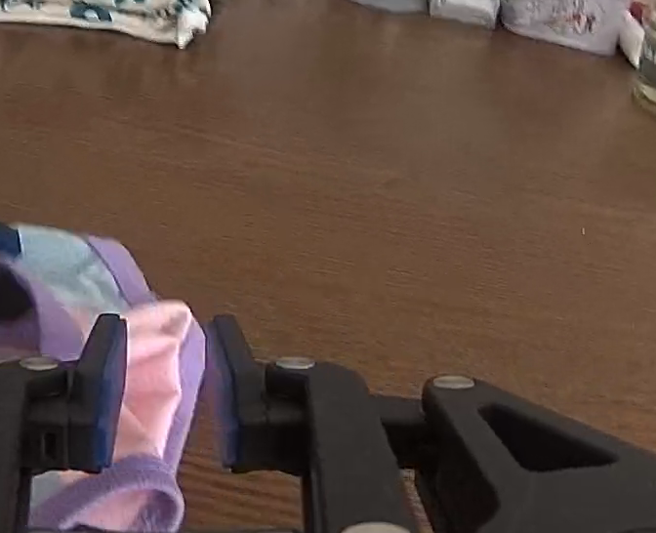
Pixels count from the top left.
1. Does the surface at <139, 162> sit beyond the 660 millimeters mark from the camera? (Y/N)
N.
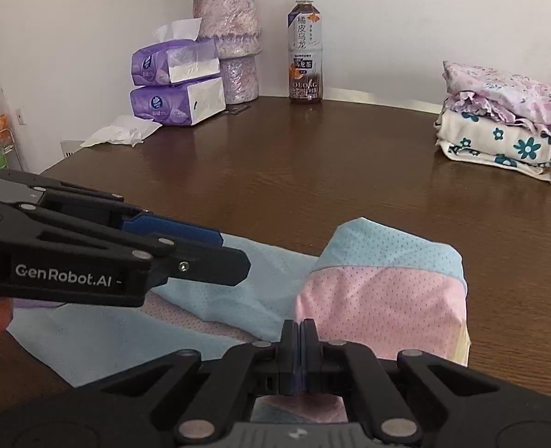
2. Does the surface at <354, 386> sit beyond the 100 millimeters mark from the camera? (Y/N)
N.
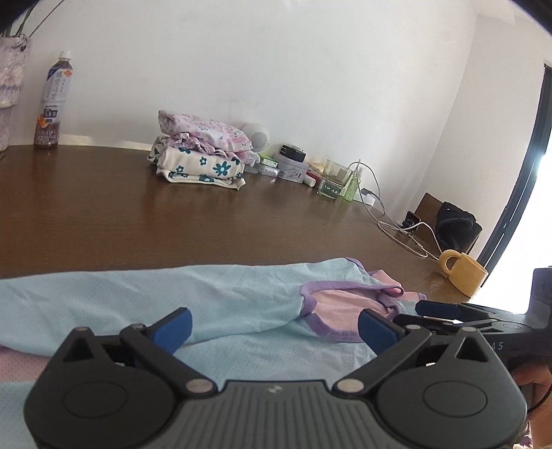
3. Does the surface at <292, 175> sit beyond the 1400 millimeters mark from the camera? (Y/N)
N.
